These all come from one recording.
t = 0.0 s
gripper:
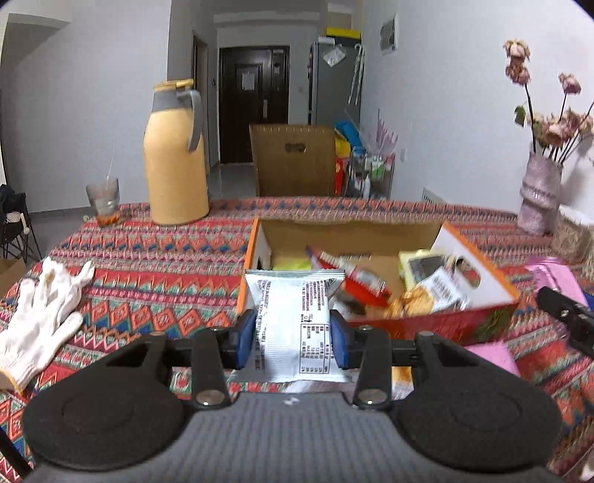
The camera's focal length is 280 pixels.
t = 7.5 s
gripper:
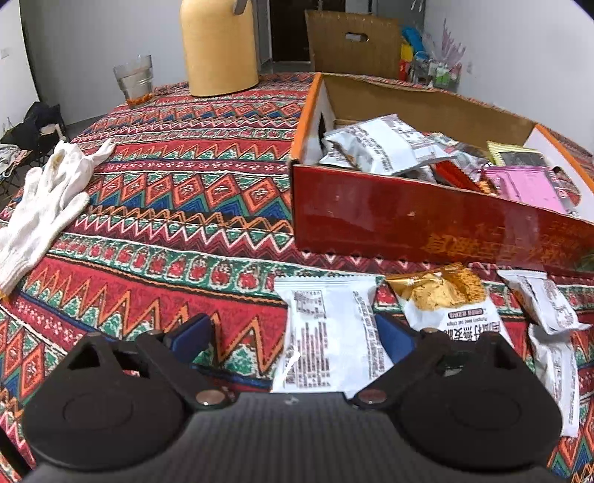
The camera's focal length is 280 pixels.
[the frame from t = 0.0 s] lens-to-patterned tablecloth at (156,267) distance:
41.7 cm.
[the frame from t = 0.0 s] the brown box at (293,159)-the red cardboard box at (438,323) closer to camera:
The red cardboard box.
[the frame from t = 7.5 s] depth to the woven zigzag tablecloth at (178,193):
24.4 cm.
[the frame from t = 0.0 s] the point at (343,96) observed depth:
272.4 cm.
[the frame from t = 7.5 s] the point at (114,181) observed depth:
26.9 cm.
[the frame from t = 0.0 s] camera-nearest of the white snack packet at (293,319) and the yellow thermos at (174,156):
The white snack packet.
